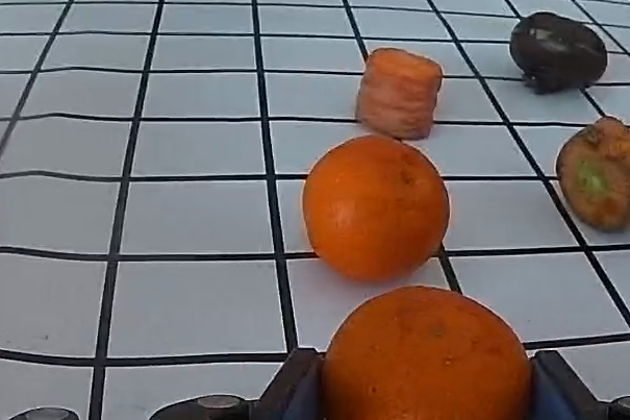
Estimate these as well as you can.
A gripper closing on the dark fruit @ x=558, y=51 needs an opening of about 1.6 inches.
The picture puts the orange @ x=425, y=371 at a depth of 5.2 inches.
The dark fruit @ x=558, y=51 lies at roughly 12.8 inches from the camera.
